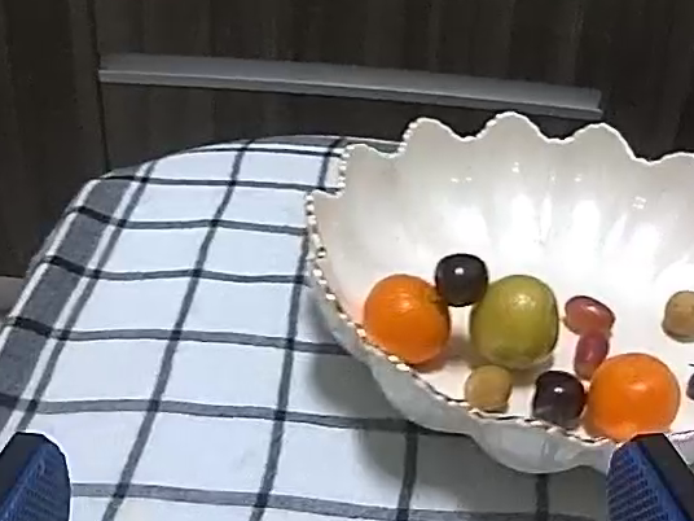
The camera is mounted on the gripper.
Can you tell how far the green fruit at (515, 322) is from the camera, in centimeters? About 37.6 cm
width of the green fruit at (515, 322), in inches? About 1.8 in
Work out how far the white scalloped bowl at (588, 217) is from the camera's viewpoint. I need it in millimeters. About 499 mm
